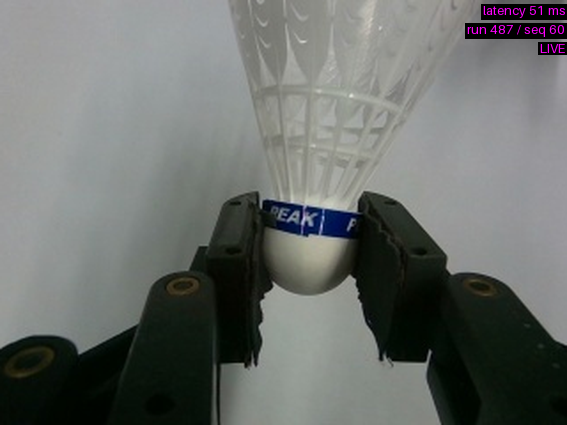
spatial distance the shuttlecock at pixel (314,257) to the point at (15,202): 18.4 cm.
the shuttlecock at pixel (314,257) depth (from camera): 8.2 cm.
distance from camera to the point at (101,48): 21.5 cm.
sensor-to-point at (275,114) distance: 7.3 cm.
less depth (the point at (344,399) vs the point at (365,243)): The point at (365,243).
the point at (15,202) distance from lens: 19.4 cm.
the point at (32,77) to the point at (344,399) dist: 23.8 cm.
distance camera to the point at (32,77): 20.9 cm.
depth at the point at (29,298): 18.4 cm.
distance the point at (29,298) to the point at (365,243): 17.7 cm.
